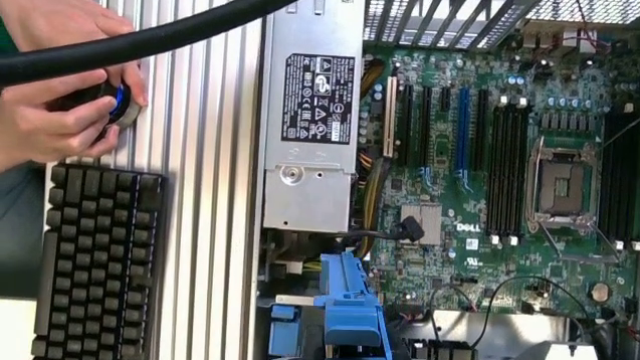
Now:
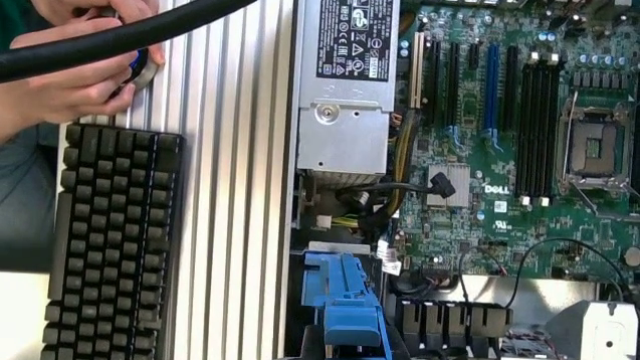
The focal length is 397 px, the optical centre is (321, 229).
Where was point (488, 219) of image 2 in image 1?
[460, 256]
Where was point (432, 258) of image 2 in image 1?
[405, 295]
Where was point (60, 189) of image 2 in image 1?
[46, 228]
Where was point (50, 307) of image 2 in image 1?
[36, 341]
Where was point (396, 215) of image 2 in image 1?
[367, 258]
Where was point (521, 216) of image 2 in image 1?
[492, 253]
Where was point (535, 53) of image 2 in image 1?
[504, 97]
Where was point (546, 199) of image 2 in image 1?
[514, 238]
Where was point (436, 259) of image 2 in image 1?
[409, 296]
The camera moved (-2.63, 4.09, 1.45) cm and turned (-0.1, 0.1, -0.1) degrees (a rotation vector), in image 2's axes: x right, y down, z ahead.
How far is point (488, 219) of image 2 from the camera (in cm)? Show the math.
Match in image 1: (460, 256)
Lens distortion: small
With the camera's turn undone = (460, 256) rotated by (0.1, -0.1, 0.1) degrees = (459, 256)
Disparity in y = 256 - 219 = 37 px
Pixels from centre = 256 - 229 = 27 px
Depth = (focal length · move down - pixels from centre · move ahead) / disparity = (397 · 4.09 - 27 · 1.45) / 37 = (1623.73 - 39.15) / 37 = 1584.58 / 37 = 42.8 cm
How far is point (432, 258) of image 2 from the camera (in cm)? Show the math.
Match in image 1: (405, 295)
Lens distortion: small
With the camera's turn undone = (405, 295) rotated by (0.1, -0.1, 0.1) degrees = (404, 294)
Disparity in y = 294 - 258 = 36 px
Pixels from centre = 294 - 229 = 65 px
Depth = (focal length · move down - pixels from centre · move ahead) / disparity = (397 · 4.09 - 65 · 1.45) / 36 = (1623.73 - 94.25) / 36 = 1529.48 / 36 = 42.5 cm
